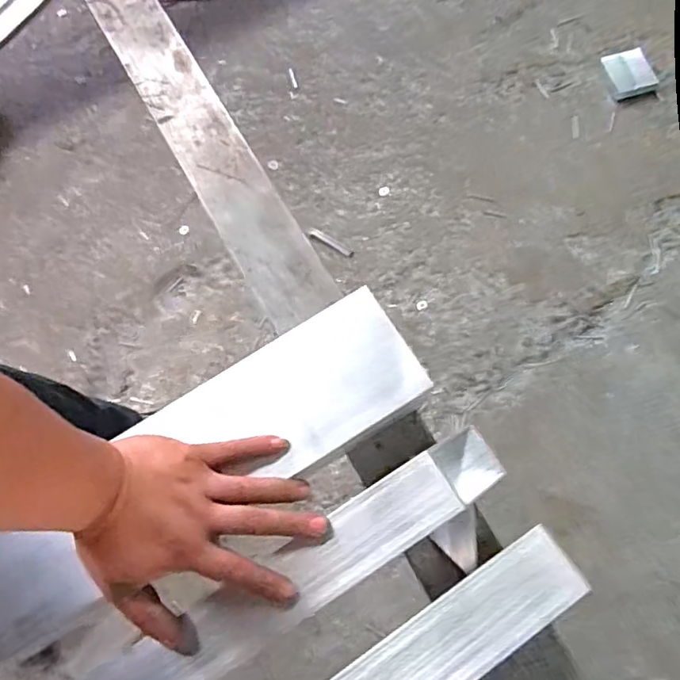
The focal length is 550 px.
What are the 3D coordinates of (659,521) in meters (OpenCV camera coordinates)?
(0.523, 0.296, 0.907)

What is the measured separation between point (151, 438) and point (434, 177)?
855 mm

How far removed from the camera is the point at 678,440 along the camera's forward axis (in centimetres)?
94.2

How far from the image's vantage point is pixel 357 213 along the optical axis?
1093 millimetres

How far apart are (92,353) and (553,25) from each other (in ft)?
3.846

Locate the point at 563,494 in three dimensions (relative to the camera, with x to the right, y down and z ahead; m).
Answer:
(0.375, 0.258, 0.929)

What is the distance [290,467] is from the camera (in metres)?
0.422

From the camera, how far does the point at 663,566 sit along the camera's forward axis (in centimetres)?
88.2

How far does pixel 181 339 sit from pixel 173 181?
343mm

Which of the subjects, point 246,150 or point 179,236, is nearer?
point 246,150

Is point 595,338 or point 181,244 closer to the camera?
point 595,338

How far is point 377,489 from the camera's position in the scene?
413 mm

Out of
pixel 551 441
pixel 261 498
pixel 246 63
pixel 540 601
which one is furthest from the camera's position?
pixel 246 63

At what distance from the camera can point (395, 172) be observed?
43.62 inches

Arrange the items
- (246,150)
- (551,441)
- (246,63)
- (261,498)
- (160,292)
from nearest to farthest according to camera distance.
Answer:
(261,498) → (246,150) → (551,441) → (160,292) → (246,63)

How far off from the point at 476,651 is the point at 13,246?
1.133 metres

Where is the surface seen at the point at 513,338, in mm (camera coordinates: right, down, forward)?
(310, -4, 992)

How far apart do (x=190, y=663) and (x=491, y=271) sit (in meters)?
0.830

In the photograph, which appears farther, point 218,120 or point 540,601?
point 218,120

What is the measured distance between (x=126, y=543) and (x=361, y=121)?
0.988m

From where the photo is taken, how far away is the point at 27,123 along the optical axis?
1.184 metres

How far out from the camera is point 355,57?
3.905 feet

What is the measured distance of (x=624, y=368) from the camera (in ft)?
3.189
